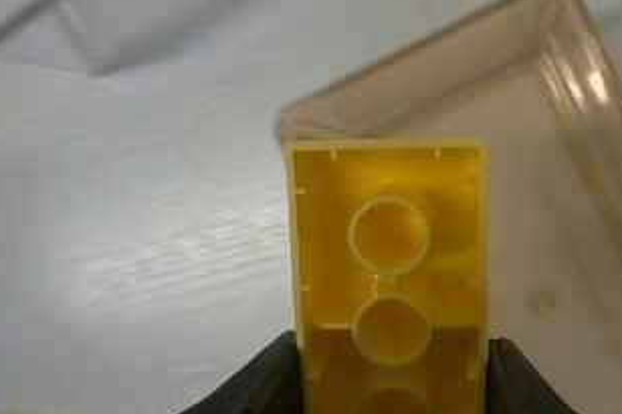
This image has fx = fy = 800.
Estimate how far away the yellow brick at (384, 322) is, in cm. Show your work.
Real size ~ 3.2 cm
Edges: (297, 322), (485, 322)
Size in the image = 485 - 297 = 188 px
Depth = focal length * real size / size in the image = 800 * 3.2 / 188 = 13.6 cm
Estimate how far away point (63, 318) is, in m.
0.272
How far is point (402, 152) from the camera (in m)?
0.136
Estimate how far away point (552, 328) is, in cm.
25.5
